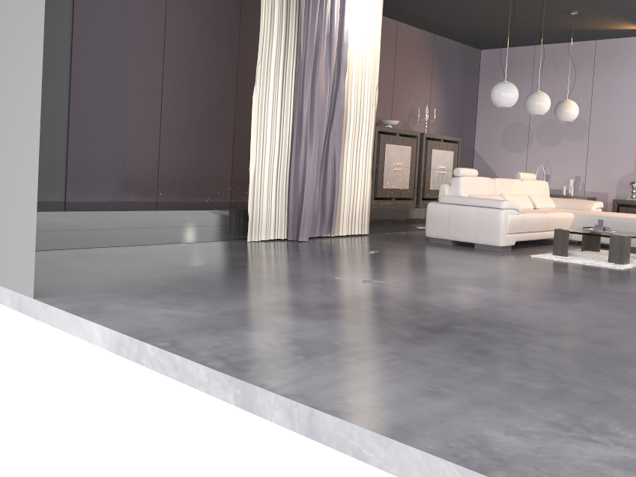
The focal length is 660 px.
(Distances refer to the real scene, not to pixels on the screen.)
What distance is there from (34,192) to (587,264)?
4873mm

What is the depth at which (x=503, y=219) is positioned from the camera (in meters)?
6.78

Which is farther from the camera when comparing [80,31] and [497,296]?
[80,31]

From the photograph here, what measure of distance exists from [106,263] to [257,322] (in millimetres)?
1930

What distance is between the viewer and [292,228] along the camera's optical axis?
22.0ft

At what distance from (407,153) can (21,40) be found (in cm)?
667

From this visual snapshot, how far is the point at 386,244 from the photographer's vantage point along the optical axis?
6.95 m

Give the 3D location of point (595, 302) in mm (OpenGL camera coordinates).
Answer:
(1767, -410, -4237)

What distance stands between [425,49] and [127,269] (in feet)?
23.6

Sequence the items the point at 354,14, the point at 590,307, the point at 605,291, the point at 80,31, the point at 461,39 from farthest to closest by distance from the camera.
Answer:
the point at 461,39 > the point at 354,14 > the point at 80,31 > the point at 605,291 > the point at 590,307

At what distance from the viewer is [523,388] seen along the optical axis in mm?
2430

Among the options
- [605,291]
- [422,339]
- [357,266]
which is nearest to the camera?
[422,339]

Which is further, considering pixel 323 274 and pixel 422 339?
pixel 323 274

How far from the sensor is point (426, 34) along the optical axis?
10.2 meters

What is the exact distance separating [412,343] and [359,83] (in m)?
4.95

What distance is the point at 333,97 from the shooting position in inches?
276

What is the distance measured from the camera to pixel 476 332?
3.24m

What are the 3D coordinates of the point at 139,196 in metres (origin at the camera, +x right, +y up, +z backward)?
(-1.83, 0.43, -6.84)

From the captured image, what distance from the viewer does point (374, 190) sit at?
904 cm

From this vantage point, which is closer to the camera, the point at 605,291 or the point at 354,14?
the point at 605,291

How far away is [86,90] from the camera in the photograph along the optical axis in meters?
6.27

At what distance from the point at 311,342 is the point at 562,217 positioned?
573 centimetres

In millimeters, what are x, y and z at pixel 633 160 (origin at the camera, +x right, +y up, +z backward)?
(4731, 1167, -9836)
